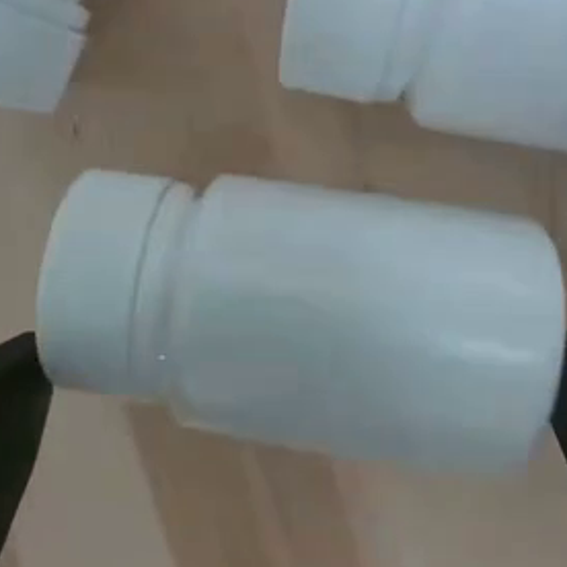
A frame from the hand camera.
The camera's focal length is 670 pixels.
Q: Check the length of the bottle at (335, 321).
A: 2.8 inches.
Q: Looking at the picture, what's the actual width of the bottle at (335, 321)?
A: 1.4 inches.
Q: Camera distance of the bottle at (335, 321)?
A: 3.4 inches.
